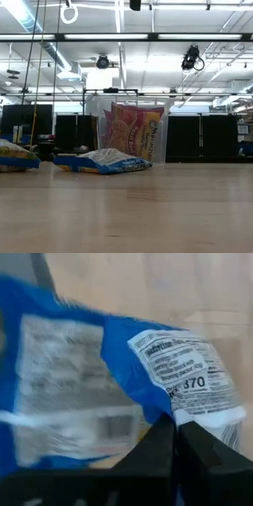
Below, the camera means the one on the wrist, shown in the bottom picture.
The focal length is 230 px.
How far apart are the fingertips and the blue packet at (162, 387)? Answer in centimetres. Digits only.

1.8

